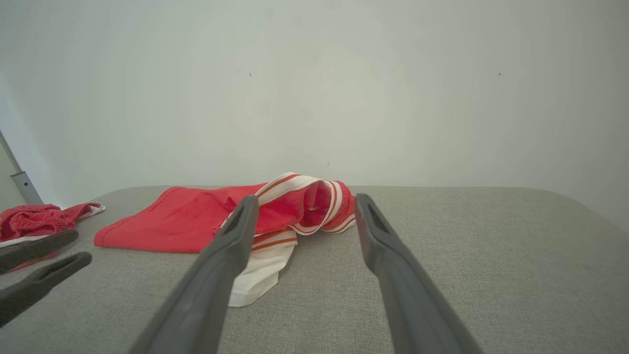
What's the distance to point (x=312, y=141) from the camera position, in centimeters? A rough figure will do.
I'd estimate 66 centimeters.
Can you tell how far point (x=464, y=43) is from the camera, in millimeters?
Roughly 498 millimeters from the viewpoint.
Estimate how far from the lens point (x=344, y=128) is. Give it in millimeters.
Estimated at 624 millimeters.
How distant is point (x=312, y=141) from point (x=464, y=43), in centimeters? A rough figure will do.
Best guess: 40 centimeters.
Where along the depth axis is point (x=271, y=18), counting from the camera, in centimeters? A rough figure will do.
About 56 centimeters.
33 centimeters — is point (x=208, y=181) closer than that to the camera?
No.
